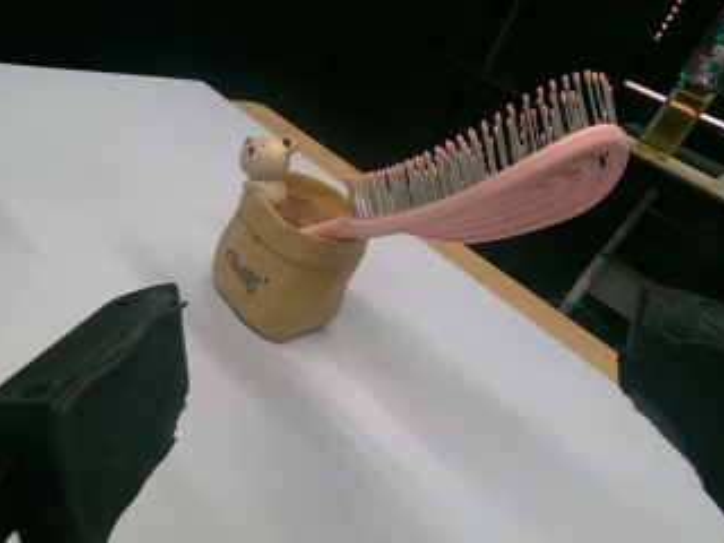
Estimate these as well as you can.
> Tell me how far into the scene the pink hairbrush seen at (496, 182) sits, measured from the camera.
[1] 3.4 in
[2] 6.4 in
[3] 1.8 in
[2]
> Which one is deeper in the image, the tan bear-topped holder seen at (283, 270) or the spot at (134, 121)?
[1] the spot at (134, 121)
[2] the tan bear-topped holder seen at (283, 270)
[1]
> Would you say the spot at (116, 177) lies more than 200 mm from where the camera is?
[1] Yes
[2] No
[1]
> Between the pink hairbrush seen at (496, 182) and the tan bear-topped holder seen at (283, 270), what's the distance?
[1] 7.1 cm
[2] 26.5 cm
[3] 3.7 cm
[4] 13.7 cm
[4]
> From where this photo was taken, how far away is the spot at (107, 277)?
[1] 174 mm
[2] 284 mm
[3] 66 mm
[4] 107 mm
[2]
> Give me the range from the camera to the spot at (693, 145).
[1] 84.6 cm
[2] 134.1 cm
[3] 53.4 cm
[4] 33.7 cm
[2]
